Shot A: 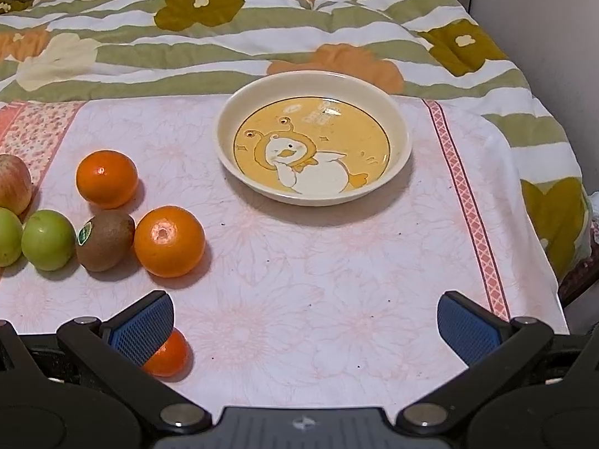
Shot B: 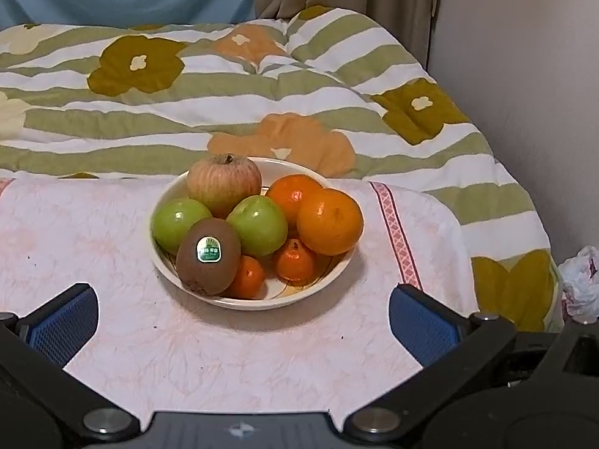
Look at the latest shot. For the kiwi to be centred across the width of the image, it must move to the right.
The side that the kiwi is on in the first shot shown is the left.
